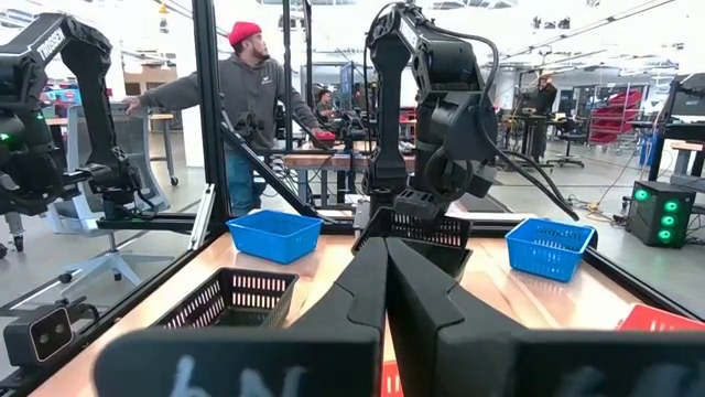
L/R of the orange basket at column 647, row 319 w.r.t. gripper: Right
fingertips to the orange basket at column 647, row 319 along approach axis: 211 millimeters
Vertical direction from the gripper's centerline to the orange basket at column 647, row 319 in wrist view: Down
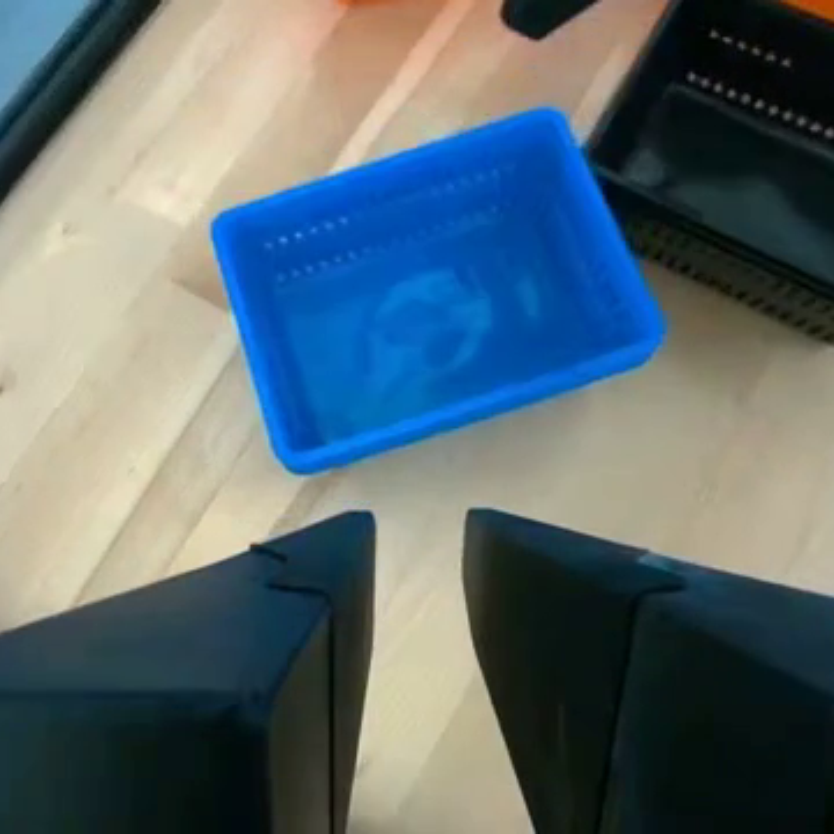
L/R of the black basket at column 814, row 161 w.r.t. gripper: Right
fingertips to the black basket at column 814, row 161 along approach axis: 300 millimeters
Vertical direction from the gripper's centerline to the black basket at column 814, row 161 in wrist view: Up
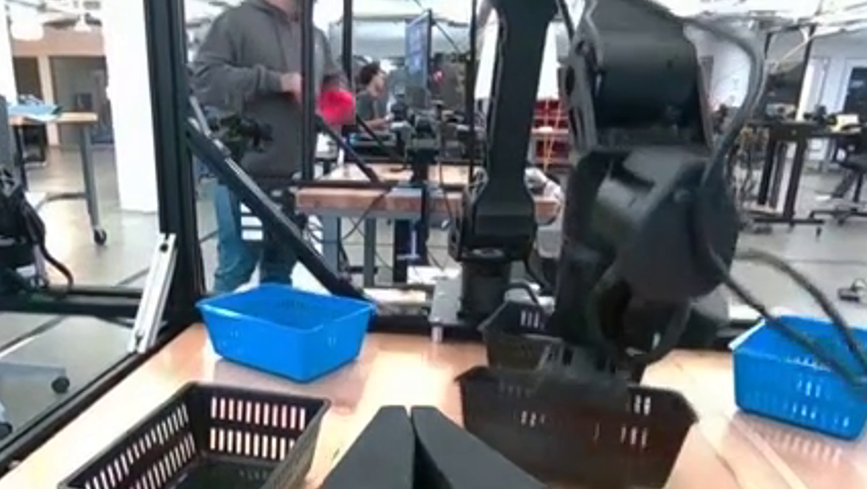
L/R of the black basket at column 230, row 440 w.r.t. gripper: Left
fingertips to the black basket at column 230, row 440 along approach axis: 352 millimeters
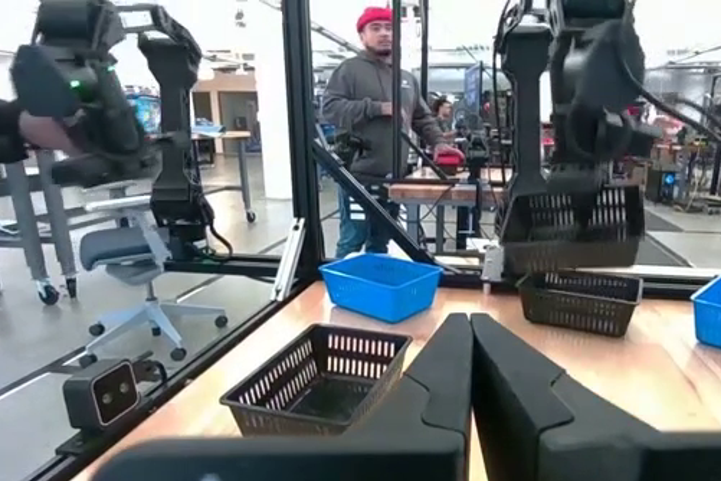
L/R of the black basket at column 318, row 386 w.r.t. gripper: Left
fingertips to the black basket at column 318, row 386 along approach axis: 316 millimeters
